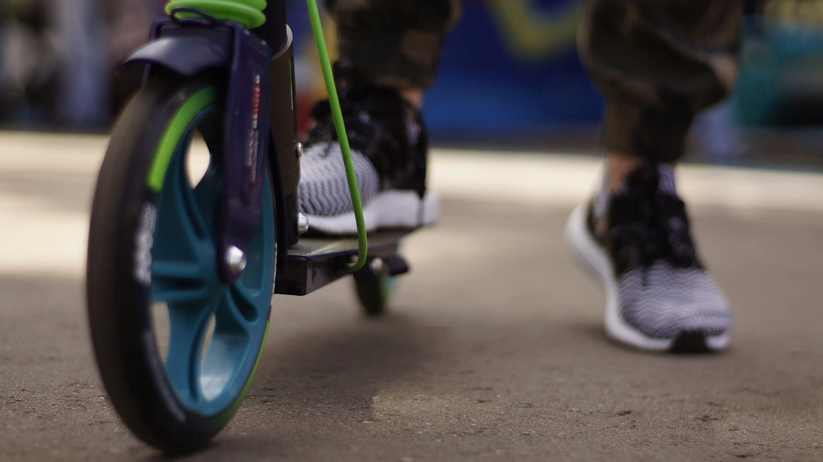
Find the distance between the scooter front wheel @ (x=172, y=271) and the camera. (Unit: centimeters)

Around 87.3 centimeters.

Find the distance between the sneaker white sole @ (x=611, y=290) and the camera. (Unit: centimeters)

Around 131.1 centimeters.

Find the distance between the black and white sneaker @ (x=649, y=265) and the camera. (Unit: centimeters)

Around 128.7 centimeters.

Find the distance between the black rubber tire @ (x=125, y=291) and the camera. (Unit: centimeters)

Around 81.7 centimeters.

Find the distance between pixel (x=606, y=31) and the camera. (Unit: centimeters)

Around 130.7 centimeters.

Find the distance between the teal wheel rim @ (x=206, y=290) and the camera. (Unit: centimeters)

Around 89.8 centimeters.

